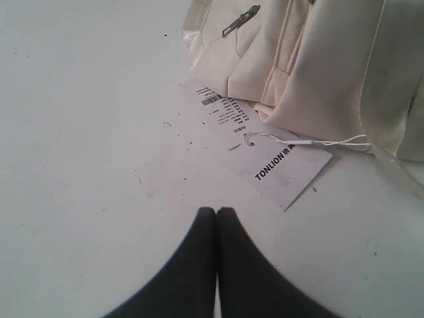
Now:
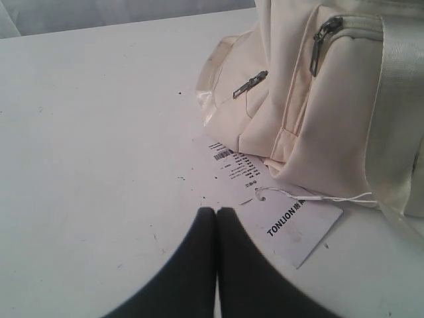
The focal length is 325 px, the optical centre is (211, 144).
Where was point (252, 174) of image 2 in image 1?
[241, 120]
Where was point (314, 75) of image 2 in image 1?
[312, 3]
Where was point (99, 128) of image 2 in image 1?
[78, 72]
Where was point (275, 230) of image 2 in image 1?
[264, 175]
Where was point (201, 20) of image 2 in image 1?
out of view
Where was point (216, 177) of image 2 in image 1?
[203, 123]
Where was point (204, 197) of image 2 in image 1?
[191, 143]
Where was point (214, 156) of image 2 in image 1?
[202, 102]
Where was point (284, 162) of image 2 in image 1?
[275, 106]
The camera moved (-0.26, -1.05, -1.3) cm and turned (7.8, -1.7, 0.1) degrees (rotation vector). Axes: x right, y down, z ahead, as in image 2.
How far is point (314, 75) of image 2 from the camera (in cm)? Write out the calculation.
Same point in image 1: (312, 3)
Lens distortion: small
With the camera's turn undone = (312, 3) rotated by (-7.8, 1.7, -0.1) degrees = (317, 52)
Parallax in y = 52 - 75 = -23 px
Pixels from centre = 52 - 144 = -92 px
Depth = (focal length × move down - pixels from centre × move ahead) / parallax = (325 × (-1.05) - (-92) × (-1.3)) / (-23) = (-341.25 - 119.6) / (-23) = -460.85 / (-23) = 20.0 cm
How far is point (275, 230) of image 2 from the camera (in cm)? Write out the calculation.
Same point in image 1: (264, 175)
Lens distortion: small
With the camera's turn undone = (264, 175) rotated by (-7.8, 1.7, -0.1) degrees = (275, 221)
Parallax in y = 221 - 230 = -9 px, too small to triangulate
Estimated depth ≈ 25.4 cm
